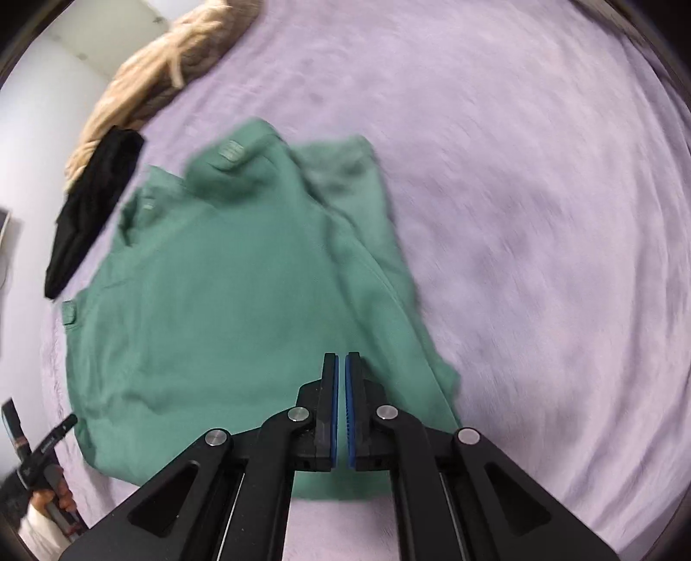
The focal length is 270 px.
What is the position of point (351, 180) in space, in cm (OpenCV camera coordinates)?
(0.9, -8.0, 17.5)

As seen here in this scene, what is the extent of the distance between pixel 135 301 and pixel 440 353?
28.6 centimetres

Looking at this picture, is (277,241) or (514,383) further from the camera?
(277,241)

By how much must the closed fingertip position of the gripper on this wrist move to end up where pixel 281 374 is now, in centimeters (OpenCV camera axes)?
(-3.8, 1.5, 3.2)

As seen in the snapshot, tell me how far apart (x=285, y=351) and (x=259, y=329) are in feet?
0.082

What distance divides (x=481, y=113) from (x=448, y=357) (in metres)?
0.210

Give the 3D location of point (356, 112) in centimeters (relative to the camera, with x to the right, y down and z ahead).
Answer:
(1.7, -17.6, 21.4)

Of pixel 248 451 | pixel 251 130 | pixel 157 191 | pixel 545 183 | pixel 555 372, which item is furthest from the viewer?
pixel 157 191

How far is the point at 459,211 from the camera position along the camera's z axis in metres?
0.163

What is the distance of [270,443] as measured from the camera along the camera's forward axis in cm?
6.3

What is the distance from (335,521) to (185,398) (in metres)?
0.148

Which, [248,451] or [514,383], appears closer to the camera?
[248,451]

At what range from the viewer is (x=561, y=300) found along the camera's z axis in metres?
0.124

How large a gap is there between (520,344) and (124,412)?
1.170 feet

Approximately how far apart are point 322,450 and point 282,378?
101 mm

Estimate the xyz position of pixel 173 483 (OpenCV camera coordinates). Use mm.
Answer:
(-43, 49, 45)

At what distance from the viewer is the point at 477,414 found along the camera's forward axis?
130 millimetres

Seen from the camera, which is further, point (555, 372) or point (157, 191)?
point (157, 191)

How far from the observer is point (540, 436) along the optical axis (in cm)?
11.0

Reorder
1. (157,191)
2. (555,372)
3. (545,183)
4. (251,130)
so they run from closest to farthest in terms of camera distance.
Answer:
(555,372), (545,183), (251,130), (157,191)

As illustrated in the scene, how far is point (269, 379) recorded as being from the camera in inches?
6.42

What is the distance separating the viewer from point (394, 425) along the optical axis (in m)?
0.070

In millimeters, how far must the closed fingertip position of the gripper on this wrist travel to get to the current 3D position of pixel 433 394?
54

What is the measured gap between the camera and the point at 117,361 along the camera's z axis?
0.215m

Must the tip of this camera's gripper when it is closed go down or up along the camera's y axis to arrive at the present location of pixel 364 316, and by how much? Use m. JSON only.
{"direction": "up", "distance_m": 0.024}

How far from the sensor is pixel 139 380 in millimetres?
193

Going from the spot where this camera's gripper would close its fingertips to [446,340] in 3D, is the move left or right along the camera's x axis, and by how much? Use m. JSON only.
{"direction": "right", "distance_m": 0.064}
